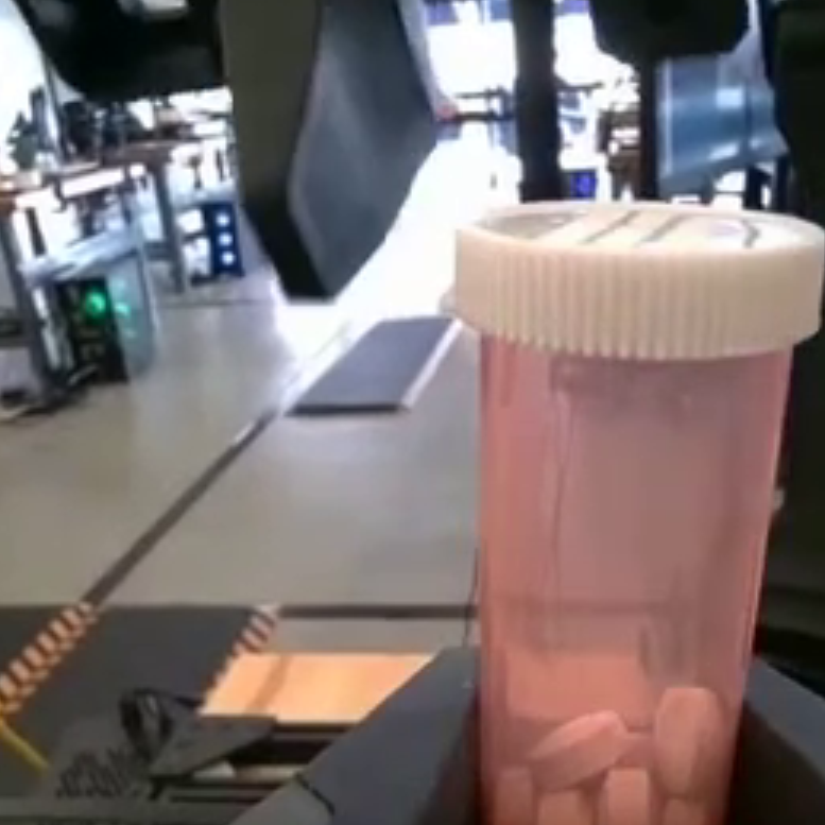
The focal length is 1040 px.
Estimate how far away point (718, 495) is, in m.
0.078
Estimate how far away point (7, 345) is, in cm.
445.7
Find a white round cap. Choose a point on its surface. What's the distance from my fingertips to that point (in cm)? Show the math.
Where the fingertips would meet: at (591, 713), depth ≈ 11.0 cm
White round cap: at (625, 281), depth ≈ 6.8 cm
Forward = object depth − fingertip depth = 6.8 − 11.0 = -4.2 cm
Right of the fingertips ≈ -0.2 cm
Down from the fingertips ≈ -3.5 cm
Total distance = √(forward² + right² + down²) = √((-4.2)² + (-0.2)² + (-3.5)²) = 5.5 cm
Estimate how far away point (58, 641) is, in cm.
251.0
